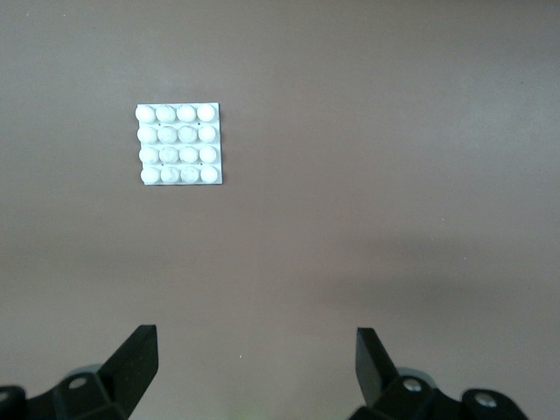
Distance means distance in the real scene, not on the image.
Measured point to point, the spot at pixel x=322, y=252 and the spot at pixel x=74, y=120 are 45.7 centimeters apart.
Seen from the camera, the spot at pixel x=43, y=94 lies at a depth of 53.5 centimeters.
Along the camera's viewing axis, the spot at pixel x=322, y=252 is 57.0 centimeters out.
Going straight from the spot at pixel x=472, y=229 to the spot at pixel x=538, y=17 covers 33.0 centimeters.
